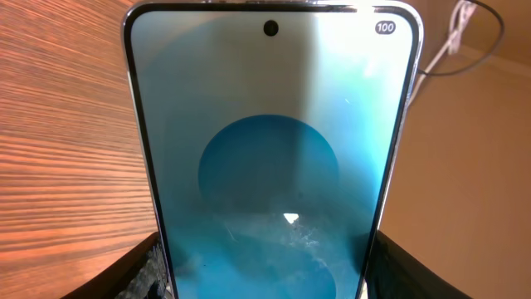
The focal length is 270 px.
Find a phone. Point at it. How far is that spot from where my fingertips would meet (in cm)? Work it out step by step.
Where the fingertips would meet: pixel (263, 245), depth ≈ 9.5 cm
Phone: pixel (271, 82), depth ≈ 7.0 cm
Ahead = object depth − fingertip depth = 7.0 − 9.5 = -2.5 cm
Right of the fingertips ≈ 0.2 cm
Down from the fingertips ≈ -5.1 cm
Straight-line distance = √(ahead² + right² + down²) = √((-2.5)² + 0.2² + (-5.1)²) = 5.7 cm
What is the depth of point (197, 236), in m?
0.088
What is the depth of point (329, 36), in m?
0.067
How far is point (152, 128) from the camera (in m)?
0.074
